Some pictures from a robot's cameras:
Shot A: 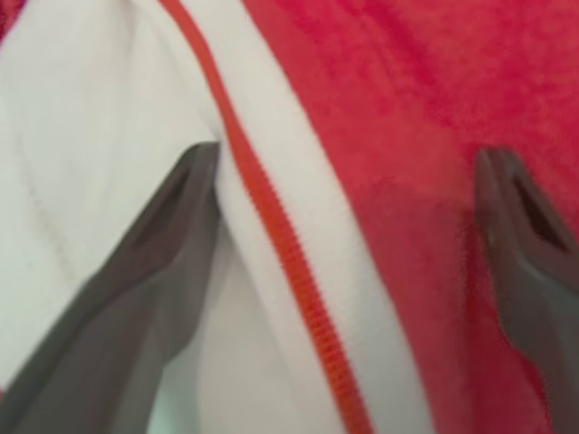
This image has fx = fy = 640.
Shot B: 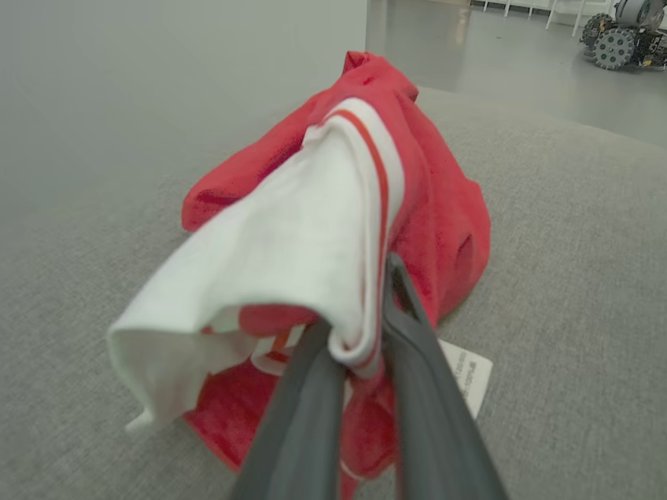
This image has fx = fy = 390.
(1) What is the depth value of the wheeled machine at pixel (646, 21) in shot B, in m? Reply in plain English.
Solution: Roughly 2.258 m from the viewpoint.
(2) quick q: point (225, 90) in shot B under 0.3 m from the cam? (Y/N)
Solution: N
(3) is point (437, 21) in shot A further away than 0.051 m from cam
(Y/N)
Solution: Y
